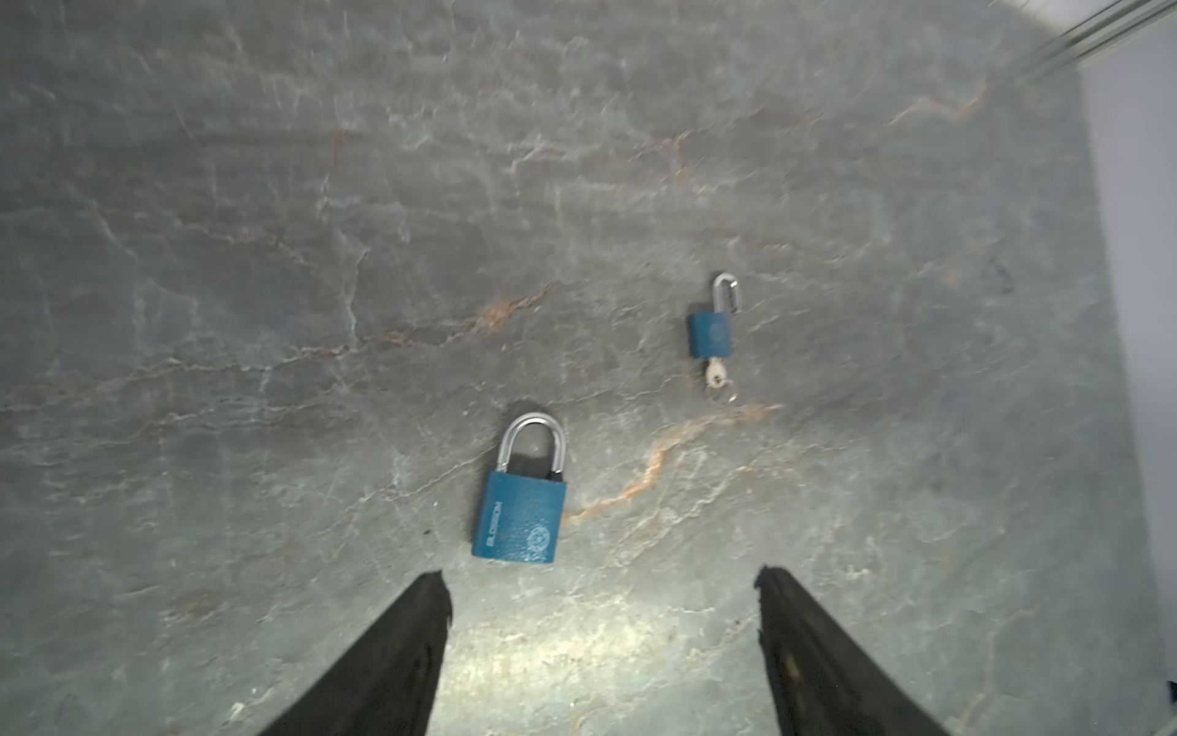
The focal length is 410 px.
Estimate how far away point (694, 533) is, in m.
0.233
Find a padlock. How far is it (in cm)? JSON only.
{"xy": [517, 532], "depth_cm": 18.5}
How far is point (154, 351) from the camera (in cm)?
15.6
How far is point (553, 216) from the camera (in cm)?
22.2
